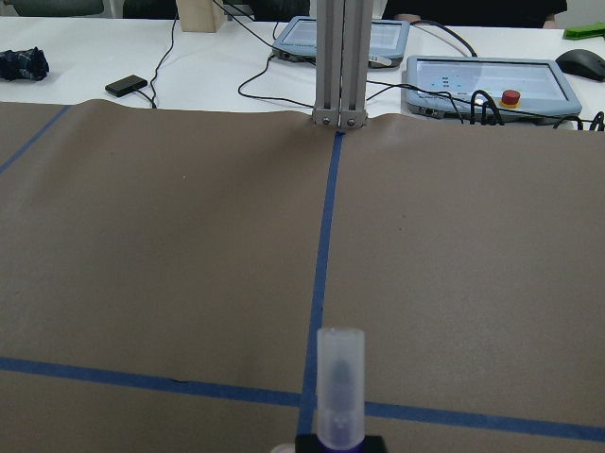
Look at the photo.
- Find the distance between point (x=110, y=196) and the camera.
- Approximately 48.3 cm.
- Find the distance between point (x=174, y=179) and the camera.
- Approximately 50.2 cm.
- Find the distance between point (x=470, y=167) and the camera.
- Approximately 50.8 cm.
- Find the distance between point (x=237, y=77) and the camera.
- Approximately 94.4 cm.
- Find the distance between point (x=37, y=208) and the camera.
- Approximately 47.0 cm.
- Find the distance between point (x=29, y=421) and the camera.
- Approximately 30.2 cm.
